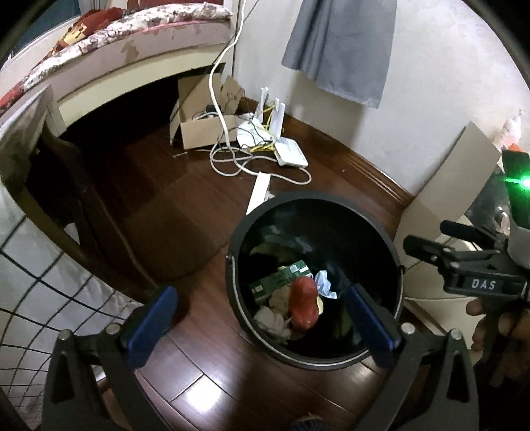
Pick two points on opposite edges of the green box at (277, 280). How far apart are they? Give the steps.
True size ~ 12.8 cm
Endpoints: (252, 294), (307, 265)
Apparent size = sqrt((307 - 252)**2 + (294 - 265)**2) = 62 px
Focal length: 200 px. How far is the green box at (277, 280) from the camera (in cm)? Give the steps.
Depth = focal length * true size / apparent size = 200 * 12.8 / 62 = 41.3 cm
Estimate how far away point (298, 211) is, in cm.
30.8
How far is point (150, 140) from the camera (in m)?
0.707
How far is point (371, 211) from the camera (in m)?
0.608
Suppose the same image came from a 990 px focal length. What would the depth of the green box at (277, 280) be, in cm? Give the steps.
Depth = focal length * true size / apparent size = 990 * 12.8 / 62 = 204.4 cm
